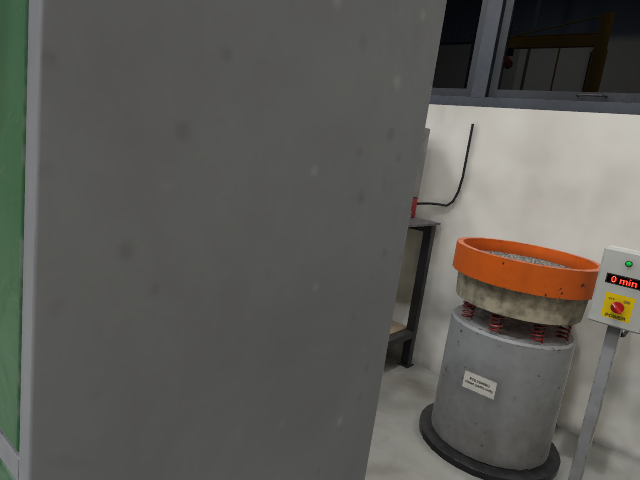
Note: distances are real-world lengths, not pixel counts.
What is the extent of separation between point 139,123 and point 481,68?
2.563 m

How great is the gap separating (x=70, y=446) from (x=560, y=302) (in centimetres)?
178.4

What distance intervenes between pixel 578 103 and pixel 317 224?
2239 millimetres

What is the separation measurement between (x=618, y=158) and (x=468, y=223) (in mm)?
752

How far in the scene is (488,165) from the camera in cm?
251.9

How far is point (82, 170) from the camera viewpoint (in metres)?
0.303

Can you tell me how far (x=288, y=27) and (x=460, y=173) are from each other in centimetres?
236.1

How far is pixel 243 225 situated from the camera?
1.361 feet

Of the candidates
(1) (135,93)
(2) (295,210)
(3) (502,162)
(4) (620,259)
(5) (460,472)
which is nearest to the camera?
(1) (135,93)

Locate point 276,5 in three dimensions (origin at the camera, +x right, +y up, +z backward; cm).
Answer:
(-3.5, 19.0, -38.9)

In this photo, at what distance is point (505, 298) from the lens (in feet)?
5.942

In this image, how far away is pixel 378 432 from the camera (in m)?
2.100

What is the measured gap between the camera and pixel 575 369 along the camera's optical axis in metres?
2.303

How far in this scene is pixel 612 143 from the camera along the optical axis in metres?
2.154

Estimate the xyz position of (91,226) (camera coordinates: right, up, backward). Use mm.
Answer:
(-150, 9, -315)

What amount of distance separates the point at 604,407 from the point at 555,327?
1.749 ft

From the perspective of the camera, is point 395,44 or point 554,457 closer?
point 395,44

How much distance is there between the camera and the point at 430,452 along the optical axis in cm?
200.7

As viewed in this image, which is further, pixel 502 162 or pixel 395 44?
pixel 502 162

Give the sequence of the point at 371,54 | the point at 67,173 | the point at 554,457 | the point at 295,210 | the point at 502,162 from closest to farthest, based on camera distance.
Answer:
the point at 67,173, the point at 295,210, the point at 371,54, the point at 554,457, the point at 502,162

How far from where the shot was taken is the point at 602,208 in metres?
2.193

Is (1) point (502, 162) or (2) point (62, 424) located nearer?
(2) point (62, 424)

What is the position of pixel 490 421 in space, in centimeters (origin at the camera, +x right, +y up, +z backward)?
(66.9, -71.3, -188.8)
